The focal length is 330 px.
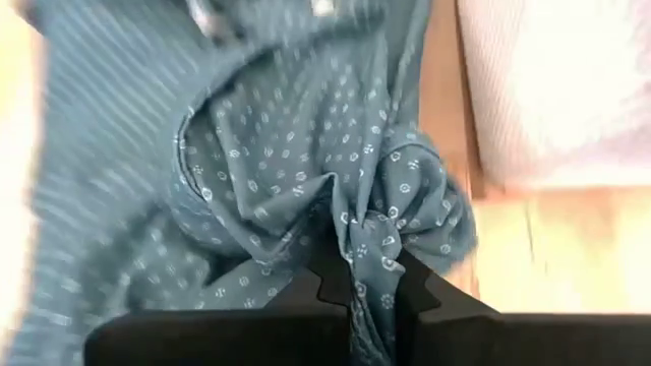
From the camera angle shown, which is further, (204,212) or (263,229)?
(204,212)

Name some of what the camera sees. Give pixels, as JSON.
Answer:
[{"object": "dotted cloth", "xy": [305, 173]}]

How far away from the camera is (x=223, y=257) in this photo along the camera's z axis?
165 mm

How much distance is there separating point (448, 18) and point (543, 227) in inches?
6.01

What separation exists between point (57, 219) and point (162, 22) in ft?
0.432

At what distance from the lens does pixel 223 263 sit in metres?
0.166

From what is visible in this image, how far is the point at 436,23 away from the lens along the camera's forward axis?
227 mm

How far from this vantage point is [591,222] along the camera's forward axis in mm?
202

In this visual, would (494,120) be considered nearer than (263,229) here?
No

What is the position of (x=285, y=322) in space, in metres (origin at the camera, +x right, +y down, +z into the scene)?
(-0.004, 0.014, 0.034)

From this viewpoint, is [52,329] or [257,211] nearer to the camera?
[257,211]

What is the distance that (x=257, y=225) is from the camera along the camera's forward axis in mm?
123

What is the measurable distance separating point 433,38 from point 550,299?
0.597 ft

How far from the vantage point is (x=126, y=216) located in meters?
0.176

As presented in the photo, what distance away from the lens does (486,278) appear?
7.71 inches

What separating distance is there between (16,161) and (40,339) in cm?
11.4

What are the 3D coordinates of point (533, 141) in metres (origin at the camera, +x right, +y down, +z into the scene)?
(0.097, -0.021, 0.153)

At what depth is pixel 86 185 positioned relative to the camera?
187mm
